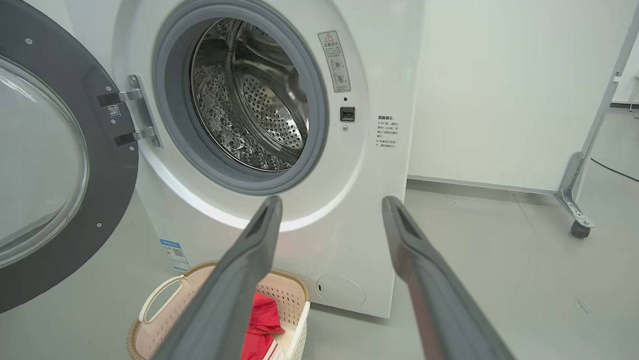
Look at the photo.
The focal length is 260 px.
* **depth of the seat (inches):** Seat not visible
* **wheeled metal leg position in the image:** [570, 204]
